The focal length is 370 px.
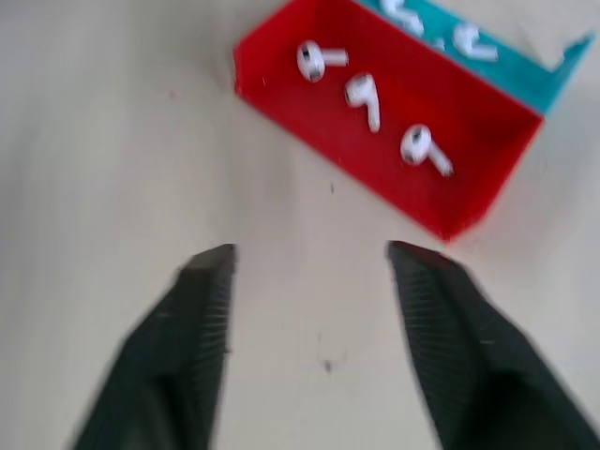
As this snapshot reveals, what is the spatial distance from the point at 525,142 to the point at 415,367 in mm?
189

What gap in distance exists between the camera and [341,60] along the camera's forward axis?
0.856 ft

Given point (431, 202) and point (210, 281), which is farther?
point (431, 202)

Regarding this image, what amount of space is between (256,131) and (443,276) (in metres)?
0.200

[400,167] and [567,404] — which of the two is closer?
[567,404]

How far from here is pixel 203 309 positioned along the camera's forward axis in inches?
2.70

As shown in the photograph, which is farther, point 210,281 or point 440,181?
point 440,181

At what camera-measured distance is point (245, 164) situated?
241 millimetres

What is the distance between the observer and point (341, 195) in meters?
0.235

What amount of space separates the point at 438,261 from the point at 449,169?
17.3cm

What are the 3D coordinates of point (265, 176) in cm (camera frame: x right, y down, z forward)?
(-1.8, -3.1, 23.9)

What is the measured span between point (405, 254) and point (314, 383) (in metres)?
0.098

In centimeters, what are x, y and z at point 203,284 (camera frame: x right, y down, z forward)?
(-1.8, 1.2, 7.4)

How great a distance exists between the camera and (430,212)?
226 millimetres

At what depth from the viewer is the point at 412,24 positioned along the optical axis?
0.879 feet

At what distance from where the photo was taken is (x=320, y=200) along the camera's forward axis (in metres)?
0.234

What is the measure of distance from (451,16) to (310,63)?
0.114 metres

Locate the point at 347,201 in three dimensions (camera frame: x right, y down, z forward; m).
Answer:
(0.034, -0.015, 0.234)

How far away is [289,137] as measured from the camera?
25.1 centimetres

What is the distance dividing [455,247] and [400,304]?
14.4 cm

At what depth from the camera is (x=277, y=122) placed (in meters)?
0.248
